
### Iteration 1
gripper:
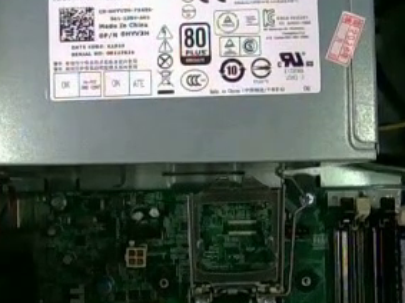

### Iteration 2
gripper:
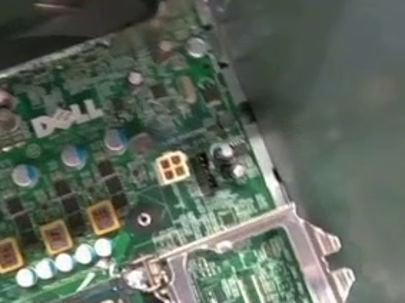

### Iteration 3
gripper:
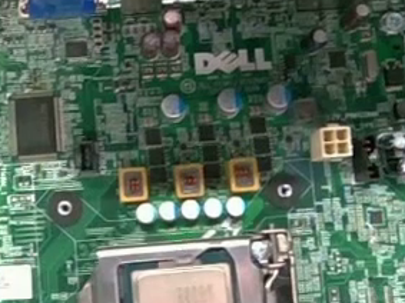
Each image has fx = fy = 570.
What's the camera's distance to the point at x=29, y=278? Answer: about 7.3 inches
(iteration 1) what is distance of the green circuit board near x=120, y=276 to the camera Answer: about 11.7 inches
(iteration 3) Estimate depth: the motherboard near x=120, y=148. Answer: about 7.6 inches
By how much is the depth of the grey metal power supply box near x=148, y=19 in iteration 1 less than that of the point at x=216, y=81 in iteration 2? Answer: 2.5 inches
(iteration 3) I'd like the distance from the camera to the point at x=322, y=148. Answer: about 7.4 inches
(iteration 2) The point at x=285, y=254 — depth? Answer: about 8.7 inches
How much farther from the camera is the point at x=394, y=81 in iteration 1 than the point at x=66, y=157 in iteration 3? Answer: 5.2 inches
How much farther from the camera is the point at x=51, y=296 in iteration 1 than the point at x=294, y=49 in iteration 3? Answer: 3.6 inches
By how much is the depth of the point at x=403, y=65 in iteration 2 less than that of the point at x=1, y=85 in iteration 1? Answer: 1.0 inches
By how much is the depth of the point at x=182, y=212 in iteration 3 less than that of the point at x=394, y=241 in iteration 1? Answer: 4.2 inches
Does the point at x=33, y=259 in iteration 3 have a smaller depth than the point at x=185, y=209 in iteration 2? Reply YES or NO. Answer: YES
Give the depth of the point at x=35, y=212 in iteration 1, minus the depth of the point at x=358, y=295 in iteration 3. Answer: 4.0 inches
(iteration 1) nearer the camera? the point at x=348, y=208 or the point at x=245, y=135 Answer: the point at x=245, y=135
